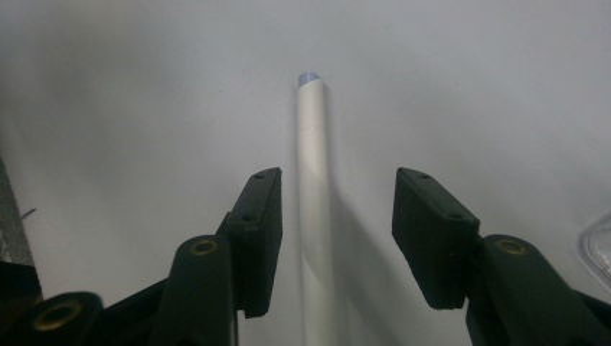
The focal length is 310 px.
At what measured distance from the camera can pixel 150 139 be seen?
160 millimetres

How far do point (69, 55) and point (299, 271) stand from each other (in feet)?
0.60

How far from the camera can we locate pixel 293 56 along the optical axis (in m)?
0.16

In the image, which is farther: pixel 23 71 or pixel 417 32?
pixel 23 71

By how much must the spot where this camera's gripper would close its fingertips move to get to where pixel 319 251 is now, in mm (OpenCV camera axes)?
(-3, 25, 12)

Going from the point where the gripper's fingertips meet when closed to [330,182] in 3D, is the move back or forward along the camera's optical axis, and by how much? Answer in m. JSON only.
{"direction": "forward", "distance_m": 0.030}

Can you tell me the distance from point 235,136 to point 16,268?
0.386 ft

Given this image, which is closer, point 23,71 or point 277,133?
point 277,133

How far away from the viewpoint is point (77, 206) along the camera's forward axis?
0.15m

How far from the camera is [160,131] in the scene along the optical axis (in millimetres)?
161

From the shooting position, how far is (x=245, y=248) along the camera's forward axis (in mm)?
71

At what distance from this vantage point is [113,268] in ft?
0.47

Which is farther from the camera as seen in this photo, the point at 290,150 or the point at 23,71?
the point at 23,71

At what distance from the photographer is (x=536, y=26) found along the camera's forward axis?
151 mm

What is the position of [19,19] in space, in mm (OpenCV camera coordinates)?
(-179, -96, 196)

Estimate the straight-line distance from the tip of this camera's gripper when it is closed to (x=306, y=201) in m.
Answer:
0.02

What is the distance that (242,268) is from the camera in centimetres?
7.1

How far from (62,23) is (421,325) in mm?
255

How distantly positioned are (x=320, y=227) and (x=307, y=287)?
2.4 centimetres

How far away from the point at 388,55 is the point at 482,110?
5.1 centimetres

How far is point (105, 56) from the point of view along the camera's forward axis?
0.589ft

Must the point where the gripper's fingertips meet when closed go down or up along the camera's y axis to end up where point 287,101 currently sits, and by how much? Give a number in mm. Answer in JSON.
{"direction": "up", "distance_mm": 42}

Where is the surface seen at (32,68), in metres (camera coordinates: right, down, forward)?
(-0.161, -0.061, 0.183)

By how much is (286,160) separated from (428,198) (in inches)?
3.25

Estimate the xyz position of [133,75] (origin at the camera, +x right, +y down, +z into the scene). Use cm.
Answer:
(-9.6, -5.4, 17.3)
